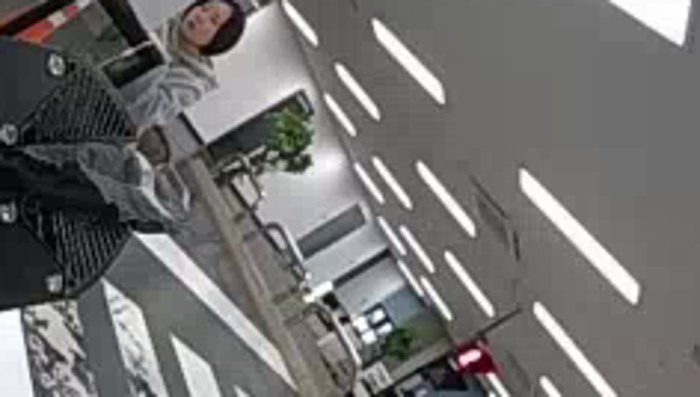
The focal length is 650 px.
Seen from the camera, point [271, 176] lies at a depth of 28 feet.
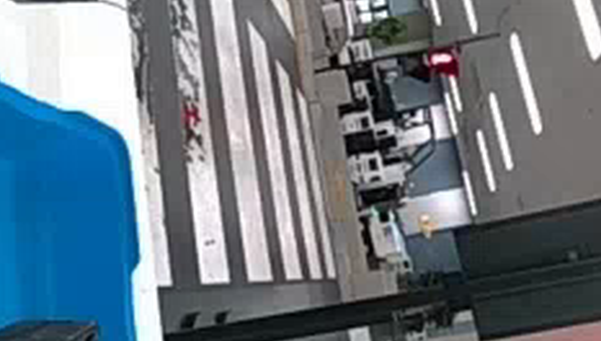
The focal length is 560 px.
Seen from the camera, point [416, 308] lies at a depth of 5 feet.
